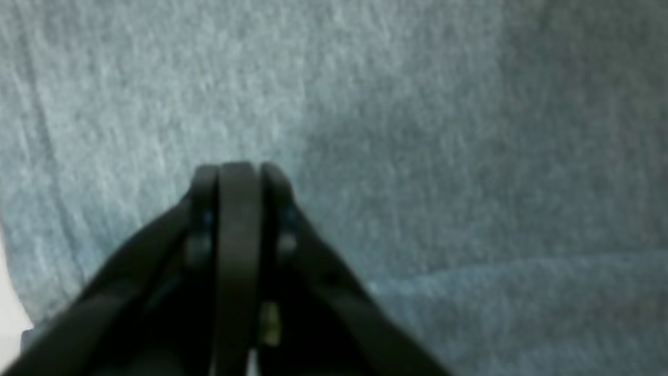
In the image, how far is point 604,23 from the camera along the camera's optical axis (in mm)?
212

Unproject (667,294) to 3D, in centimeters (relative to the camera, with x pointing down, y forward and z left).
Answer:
(4.0, 21.0, -12.0)

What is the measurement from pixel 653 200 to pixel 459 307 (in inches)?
3.31

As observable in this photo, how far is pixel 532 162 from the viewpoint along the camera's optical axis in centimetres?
20.2

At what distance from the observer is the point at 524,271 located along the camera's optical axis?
0.199m

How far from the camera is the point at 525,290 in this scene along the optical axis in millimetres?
198

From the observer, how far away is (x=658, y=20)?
217mm

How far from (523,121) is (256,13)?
0.104m

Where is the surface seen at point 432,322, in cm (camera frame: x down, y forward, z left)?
(4.8, 18.8, -3.4)

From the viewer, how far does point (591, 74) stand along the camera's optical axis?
0.688 ft

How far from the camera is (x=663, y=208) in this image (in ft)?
0.700

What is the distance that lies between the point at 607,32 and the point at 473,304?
0.366ft

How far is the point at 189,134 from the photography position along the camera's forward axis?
0.575 ft

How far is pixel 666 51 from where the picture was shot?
217 mm

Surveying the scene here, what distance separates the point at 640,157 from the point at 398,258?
97mm

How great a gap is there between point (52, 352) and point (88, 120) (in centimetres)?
12.2

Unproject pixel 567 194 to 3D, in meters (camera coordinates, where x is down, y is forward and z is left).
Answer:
(0.003, 0.203, -0.083)

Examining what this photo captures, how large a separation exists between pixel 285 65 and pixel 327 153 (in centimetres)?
3.5
